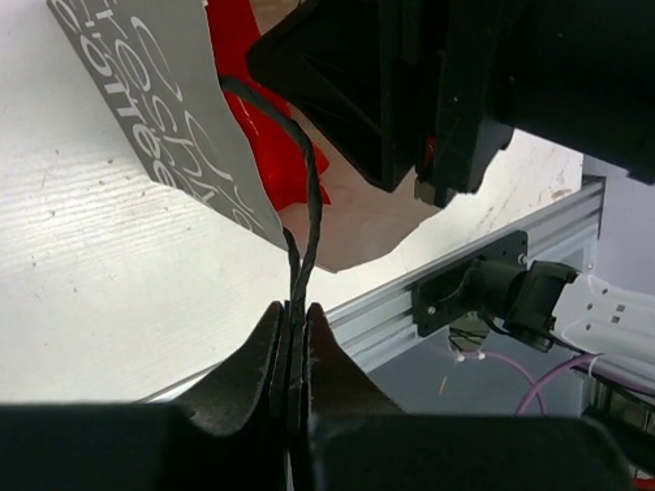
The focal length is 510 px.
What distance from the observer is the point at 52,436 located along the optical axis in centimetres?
3.4

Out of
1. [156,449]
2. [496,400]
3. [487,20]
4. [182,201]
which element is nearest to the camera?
[156,449]

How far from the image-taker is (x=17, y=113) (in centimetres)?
30.4

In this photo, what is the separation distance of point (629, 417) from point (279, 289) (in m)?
0.800

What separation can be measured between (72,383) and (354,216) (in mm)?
258

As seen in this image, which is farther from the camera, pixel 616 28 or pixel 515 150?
pixel 515 150

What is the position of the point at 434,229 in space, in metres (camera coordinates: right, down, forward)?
(0.118, -0.017, 0.563)

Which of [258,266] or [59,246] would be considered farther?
[258,266]

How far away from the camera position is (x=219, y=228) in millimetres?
406

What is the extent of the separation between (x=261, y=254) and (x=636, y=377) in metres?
0.612

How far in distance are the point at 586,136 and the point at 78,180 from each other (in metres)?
0.315

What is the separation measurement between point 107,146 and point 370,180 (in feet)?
0.798

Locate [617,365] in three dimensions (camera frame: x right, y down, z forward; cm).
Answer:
(42.7, 17.6, 74.2)

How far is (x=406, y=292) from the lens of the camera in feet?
1.831

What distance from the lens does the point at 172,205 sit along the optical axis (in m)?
0.378

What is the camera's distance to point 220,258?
41.3cm

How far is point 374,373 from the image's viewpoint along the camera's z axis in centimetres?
55.8

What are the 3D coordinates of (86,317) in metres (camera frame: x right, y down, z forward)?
(-0.173, 0.051, 0.360)

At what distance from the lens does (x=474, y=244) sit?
0.614 m

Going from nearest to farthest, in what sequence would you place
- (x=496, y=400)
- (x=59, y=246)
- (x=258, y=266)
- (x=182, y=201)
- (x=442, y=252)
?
(x=59, y=246)
(x=182, y=201)
(x=258, y=266)
(x=442, y=252)
(x=496, y=400)

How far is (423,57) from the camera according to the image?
0.119 meters

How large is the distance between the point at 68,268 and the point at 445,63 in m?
0.316

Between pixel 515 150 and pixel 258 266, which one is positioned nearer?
pixel 258 266
